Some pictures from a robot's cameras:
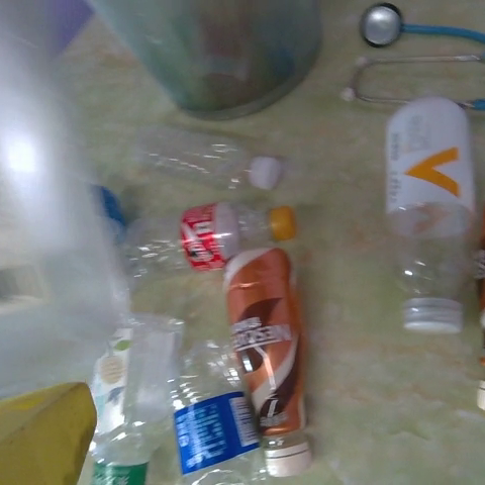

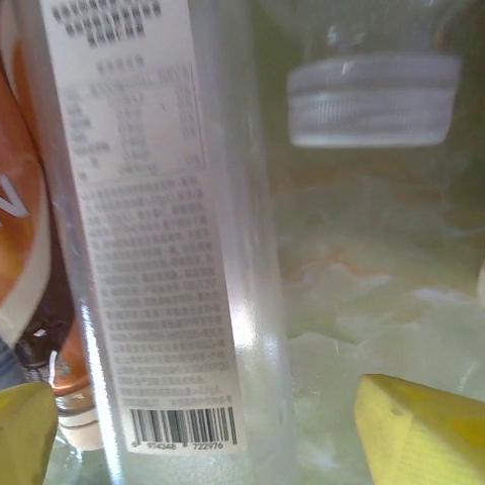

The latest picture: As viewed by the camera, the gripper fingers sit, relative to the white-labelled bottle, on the right.
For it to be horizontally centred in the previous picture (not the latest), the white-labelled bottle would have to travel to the left.
